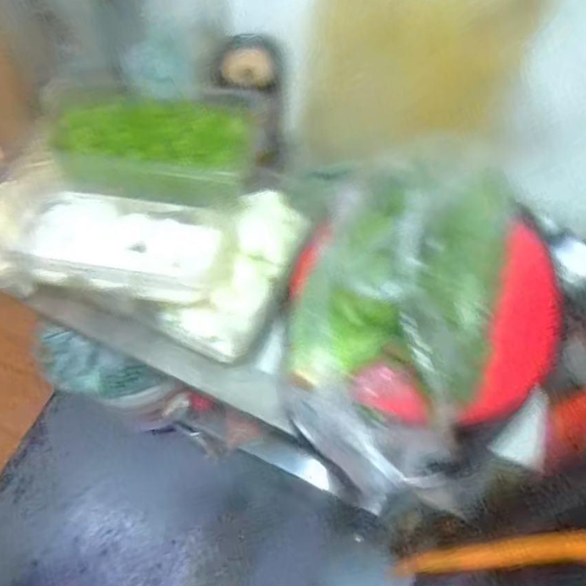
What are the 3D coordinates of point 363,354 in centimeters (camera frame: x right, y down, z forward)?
(7.7, 7.2, 59.3)

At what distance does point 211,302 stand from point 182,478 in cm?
90.5

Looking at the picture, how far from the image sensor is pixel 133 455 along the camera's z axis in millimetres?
1470

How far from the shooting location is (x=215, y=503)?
1.407 meters

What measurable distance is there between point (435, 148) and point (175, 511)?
1.227m

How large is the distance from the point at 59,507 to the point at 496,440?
4.204 feet

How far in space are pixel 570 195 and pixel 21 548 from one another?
5.092ft

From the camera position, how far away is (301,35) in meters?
0.904

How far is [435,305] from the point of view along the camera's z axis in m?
0.545

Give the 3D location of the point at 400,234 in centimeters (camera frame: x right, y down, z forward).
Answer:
(11.1, -6.0, 56.4)

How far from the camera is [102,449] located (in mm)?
1494

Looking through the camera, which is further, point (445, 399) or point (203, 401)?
point (203, 401)

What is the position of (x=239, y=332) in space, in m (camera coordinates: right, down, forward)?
(-0.078, 0.058, 0.732)

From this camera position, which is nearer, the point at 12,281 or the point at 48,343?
the point at 12,281

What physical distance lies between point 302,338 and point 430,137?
10.51 inches

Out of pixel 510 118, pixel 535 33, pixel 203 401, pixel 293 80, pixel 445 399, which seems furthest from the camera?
pixel 203 401

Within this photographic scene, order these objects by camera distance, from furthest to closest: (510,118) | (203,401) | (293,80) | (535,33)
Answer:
(203,401) > (293,80) > (510,118) > (535,33)

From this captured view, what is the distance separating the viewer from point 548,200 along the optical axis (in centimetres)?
85.6

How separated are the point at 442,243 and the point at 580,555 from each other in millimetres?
333

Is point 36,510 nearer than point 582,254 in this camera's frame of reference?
No

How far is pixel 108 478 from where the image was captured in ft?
4.766

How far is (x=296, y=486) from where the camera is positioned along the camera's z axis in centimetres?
135.3

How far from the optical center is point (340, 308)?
0.576 metres
